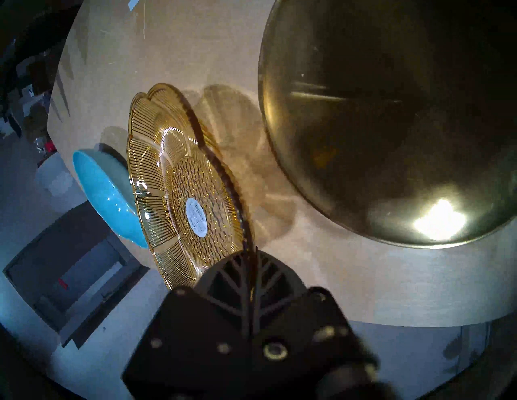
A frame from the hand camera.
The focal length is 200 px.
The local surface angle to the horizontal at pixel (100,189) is 49°.
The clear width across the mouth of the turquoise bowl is 8.1 in.
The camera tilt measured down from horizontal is 44°.
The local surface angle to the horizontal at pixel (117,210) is 48°.
